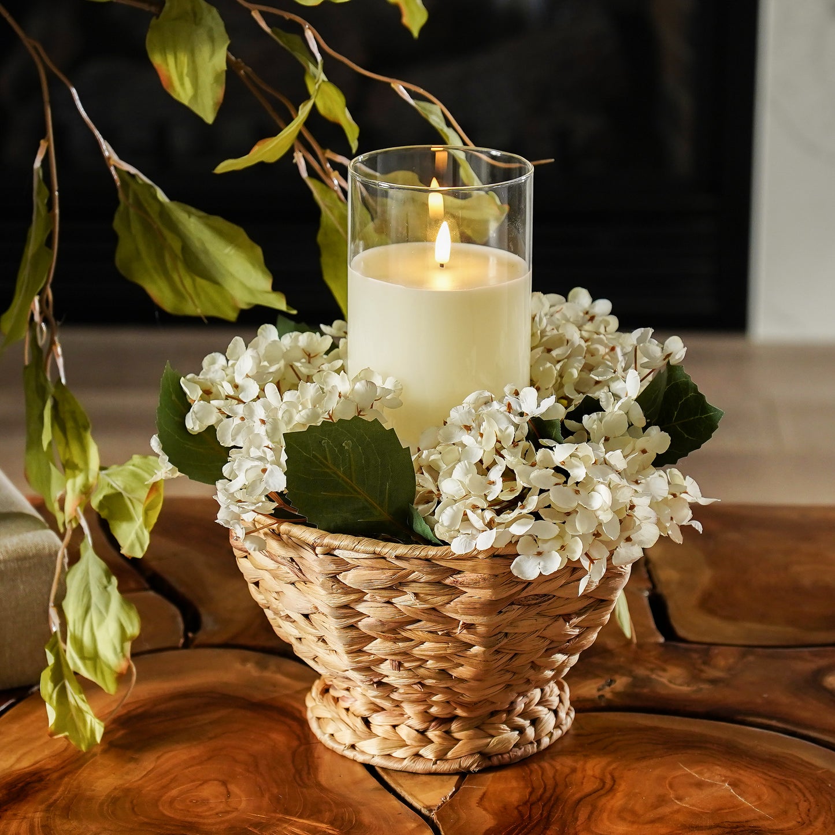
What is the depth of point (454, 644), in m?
1.34
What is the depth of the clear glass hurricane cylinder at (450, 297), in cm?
136.0
